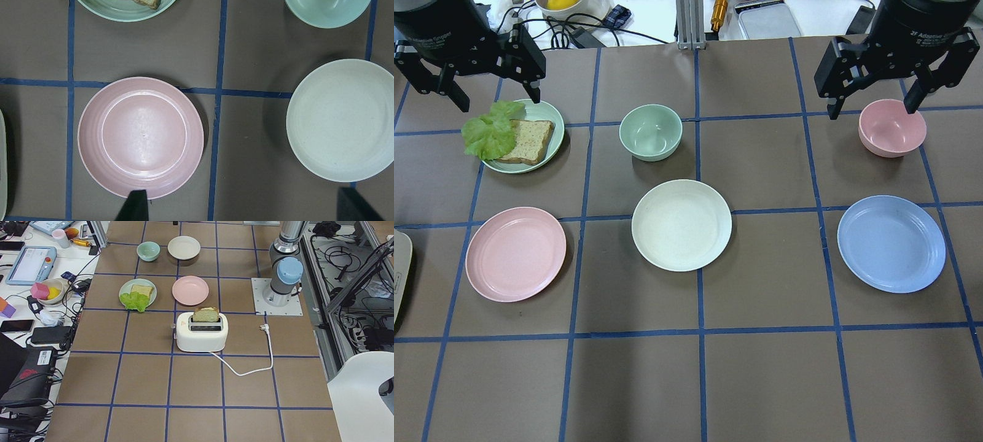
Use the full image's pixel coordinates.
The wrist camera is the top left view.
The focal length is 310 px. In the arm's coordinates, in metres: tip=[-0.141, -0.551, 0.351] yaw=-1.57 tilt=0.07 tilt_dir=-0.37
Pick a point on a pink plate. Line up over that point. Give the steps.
Pink plate: at (140, 136)
Going straight down, the gripper lands at: (220, 108)
Gap right in the picture: about -0.134 m
Gap up in the picture: about -0.044 m
Picture right, in the arm's axes = (cos(yaw), sin(yaw)) = (cos(-1.57), sin(-1.57)) = (0.001, -1.000)
Picture up, in the arm's axes = (-sin(yaw), cos(yaw)) = (1.000, 0.001)
Move = gap right * picture right + gap up * picture up = -0.134 * (0.001, -1.000) + (-0.044) * (1.000, 0.001) = (-0.044, 0.134) m
Target = tip + move = (-0.141, -0.551) + (-0.044, 0.134) = (-0.185, -0.417) m
Distance to move = sqrt((-0.044)^2 + 0.134^2) = 0.141 m
Lined up to begin with (within 0.02 m)? 0.141 >= 0.02, so no
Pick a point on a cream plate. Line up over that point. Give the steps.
Cream plate: at (348, 120)
Going straight down, the gripper lands at: (220, 108)
Gap right in the picture: about 0.214 m
Gap up in the picture: about -0.023 m
Picture right, in the arm's axes = (cos(yaw), sin(yaw)) = (cos(-1.57), sin(-1.57)) = (0.001, -1.000)
Picture up, in the arm's axes = (-sin(yaw), cos(yaw)) = (1.000, 0.001)
Move = gap right * picture right + gap up * picture up = 0.214 * (0.001, -1.000) + (-0.023) * (1.000, 0.001) = (-0.023, -0.214) m
Target = tip + move = (-0.141, -0.551) + (-0.023, -0.214) = (-0.164, -0.765) m
Distance to move = sqrt((-0.023)^2 + (-0.214)^2) = 0.215 m
Lined up to begin with (within 0.02 m)? 0.215 >= 0.02, so no
